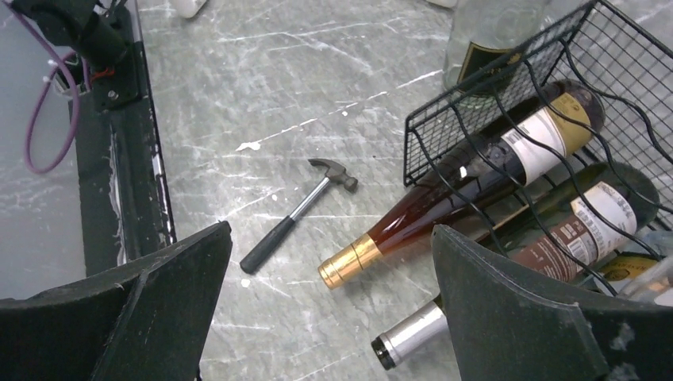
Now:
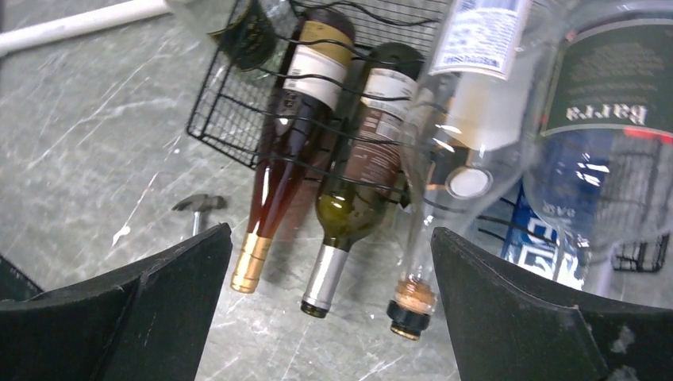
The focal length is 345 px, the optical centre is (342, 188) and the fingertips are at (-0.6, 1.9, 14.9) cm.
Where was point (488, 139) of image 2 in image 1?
out of view
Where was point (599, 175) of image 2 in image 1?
out of view
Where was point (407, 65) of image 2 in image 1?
[638, 197]
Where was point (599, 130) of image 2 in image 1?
out of view
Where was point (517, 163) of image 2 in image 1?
out of view
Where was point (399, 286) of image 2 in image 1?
out of view
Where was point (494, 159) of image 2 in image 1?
out of view
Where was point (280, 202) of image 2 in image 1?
[415, 233]
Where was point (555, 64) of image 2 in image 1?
out of view
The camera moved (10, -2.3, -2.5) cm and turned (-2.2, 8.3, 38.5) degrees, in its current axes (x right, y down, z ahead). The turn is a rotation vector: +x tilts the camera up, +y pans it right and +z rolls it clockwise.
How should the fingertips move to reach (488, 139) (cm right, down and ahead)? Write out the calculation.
In image 1: out of view, so can't triangulate
Depth by eye ≈ 22.3 cm
Right of the camera = (x - centre x) * depth / focal length = (488 - 342) * 22.3 / 345 = 9.4 cm
Down from the camera = (y - centre y) * depth / focal length = (139 - 188) * 22.3 / 345 = -3.2 cm
From the fingertips = (right, down, depth) - fingertips = (9.4, -3.2, 22.3) - (-0.6, 1.9, 14.9) = (10.0, -5.1, 7.4) cm
Is that point where the fingertips would close? no
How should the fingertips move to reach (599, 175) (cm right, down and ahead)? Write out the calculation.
In image 1: out of view, so can't triangulate
Depth by eye ≈ 20.7 cm
Right of the camera ≈ 15.6 cm
Down from the camera ≈ -0.8 cm
From the fingertips = (right, down, depth) - fingertips = (15.6, -0.8, 20.7) - (-0.6, 1.9, 14.9) = (16.2, -2.7, 5.8) cm
Is that point where the fingertips would close? no
